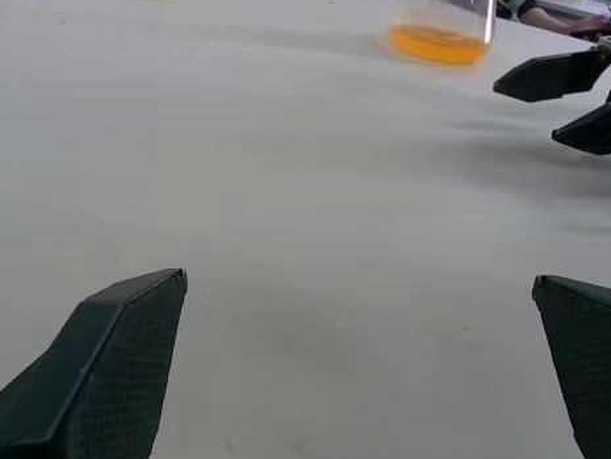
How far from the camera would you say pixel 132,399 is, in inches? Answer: 2.9 in.
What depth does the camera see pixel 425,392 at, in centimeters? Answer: 13.9 cm.
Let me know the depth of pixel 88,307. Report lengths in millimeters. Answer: 76 mm.
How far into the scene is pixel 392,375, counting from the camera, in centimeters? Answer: 14.4 cm.
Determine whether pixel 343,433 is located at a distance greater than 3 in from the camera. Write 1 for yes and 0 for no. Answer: 1
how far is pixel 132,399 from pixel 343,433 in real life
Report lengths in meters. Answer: 0.070 m.
